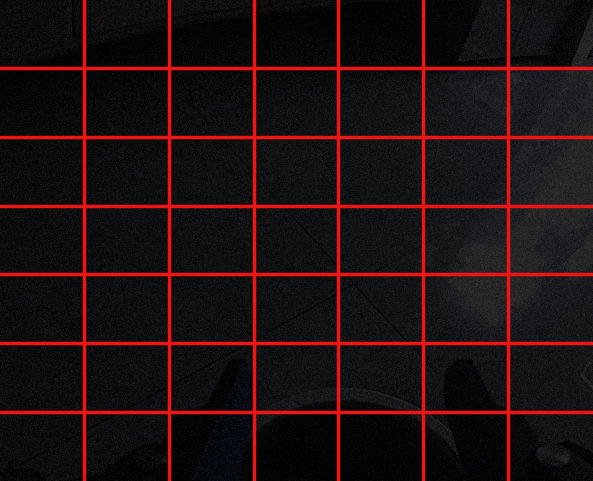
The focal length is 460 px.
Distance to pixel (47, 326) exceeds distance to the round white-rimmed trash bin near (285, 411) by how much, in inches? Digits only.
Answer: 11
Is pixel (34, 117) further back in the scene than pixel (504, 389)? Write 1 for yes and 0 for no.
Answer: 1
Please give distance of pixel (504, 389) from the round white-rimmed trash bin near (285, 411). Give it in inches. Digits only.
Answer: 20
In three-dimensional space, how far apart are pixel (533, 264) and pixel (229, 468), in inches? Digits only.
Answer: 39
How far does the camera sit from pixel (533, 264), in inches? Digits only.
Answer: 36
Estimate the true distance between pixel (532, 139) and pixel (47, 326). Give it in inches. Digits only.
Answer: 57
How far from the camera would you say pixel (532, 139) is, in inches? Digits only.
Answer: 52
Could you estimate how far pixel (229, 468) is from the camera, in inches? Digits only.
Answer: 4
